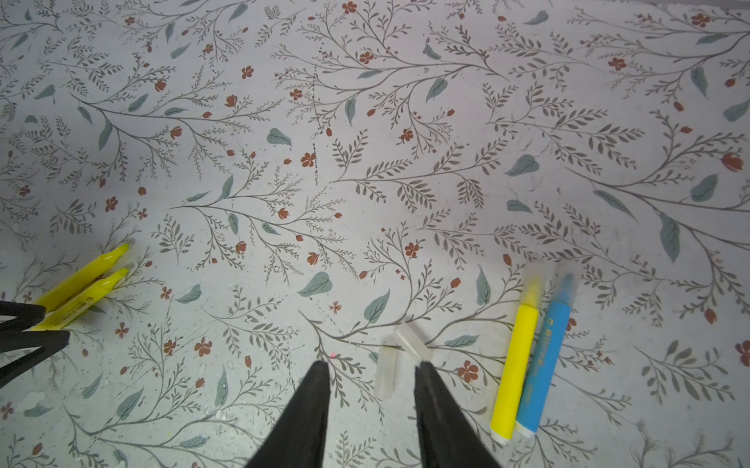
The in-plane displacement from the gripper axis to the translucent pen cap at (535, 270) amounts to 141 mm to the right and 44 mm down.
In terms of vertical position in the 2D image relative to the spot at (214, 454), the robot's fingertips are further up.
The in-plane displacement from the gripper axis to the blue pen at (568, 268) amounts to 165 mm to the right and 39 mm down.
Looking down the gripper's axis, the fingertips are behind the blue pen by 123 mm.
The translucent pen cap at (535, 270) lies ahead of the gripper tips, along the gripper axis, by 128 mm.
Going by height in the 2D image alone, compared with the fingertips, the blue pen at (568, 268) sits higher.
